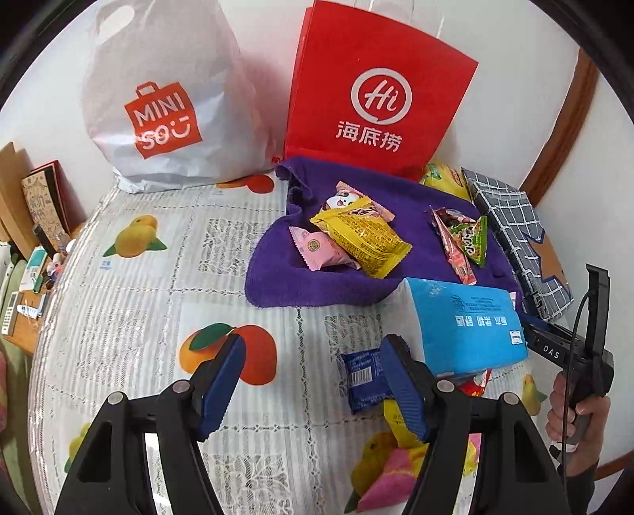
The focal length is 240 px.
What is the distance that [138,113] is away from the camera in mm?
180

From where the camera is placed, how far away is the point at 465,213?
0.36 meters

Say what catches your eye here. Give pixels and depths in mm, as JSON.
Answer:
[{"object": "yellow packet", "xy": [360, 237], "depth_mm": 199}, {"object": "white shopping bag", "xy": [159, 103], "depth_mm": 177}, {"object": "red paper bag", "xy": [376, 95], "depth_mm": 243}, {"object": "small blue packet", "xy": [362, 380], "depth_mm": 174}, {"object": "purple towel", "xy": [415, 257], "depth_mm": 288}]

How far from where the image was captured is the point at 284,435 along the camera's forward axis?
0.503 ft

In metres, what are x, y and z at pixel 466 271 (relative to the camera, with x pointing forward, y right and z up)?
(0.275, 0.201, 0.005)

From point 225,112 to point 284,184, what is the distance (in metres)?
0.14

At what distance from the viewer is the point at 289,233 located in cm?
22.0

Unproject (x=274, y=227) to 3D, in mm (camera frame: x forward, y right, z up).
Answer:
(218, -35, 44)

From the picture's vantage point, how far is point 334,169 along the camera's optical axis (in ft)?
1.07

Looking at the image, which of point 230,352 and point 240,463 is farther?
point 240,463

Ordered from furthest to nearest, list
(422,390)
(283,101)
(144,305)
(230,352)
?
(283,101)
(144,305)
(230,352)
(422,390)

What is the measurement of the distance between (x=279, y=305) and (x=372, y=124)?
266 mm

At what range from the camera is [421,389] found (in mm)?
72

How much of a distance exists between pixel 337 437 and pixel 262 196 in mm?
286

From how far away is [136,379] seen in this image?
5.82 inches

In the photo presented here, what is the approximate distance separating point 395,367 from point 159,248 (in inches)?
9.85

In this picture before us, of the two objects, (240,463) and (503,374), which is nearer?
(240,463)

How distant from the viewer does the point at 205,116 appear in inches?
8.17
